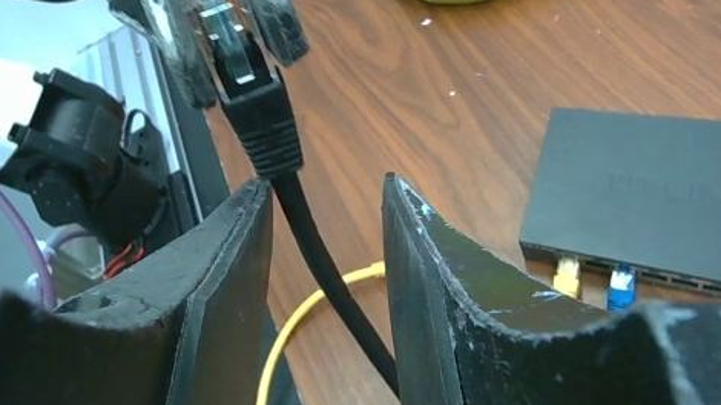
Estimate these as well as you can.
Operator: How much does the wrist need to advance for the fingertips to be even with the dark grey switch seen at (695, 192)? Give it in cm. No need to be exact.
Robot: 10
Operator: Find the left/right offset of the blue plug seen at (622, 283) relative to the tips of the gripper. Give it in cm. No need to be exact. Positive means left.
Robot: -16
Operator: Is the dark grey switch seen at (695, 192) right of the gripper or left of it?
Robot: right
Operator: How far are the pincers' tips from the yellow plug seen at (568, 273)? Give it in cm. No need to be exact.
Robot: 24
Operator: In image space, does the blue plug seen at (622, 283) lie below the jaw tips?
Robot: yes
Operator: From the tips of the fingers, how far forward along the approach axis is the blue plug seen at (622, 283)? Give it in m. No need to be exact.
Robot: 0.06
